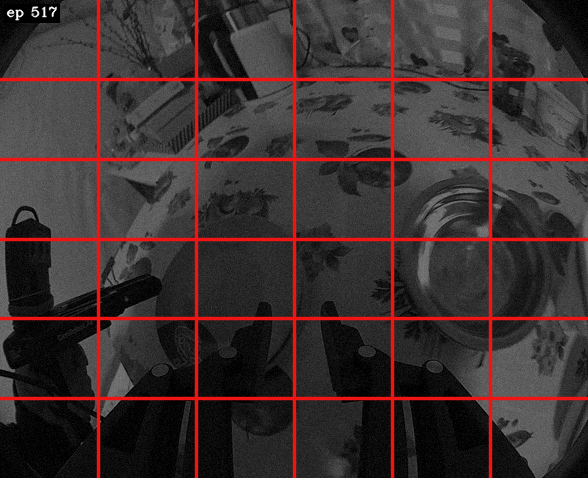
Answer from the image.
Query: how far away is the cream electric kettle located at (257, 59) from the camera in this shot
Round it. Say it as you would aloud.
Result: twelve inches
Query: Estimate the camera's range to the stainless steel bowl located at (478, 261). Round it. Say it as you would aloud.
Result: six inches
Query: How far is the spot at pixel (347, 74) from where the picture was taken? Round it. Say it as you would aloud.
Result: fifteen inches
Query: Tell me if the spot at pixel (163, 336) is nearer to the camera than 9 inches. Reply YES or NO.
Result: YES
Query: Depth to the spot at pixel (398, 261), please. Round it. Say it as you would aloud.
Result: seven inches
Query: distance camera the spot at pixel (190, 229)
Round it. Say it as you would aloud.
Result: eleven inches
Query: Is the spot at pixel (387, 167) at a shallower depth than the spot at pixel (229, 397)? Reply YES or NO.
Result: NO
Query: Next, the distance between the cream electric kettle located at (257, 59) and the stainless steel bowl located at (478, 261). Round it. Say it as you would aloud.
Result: nineteen inches
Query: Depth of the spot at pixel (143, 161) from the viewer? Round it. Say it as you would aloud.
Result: twenty-one inches
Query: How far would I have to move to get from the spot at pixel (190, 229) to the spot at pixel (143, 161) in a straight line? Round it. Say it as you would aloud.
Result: eighteen inches
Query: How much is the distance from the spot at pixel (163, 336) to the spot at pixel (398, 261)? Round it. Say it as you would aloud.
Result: eight inches
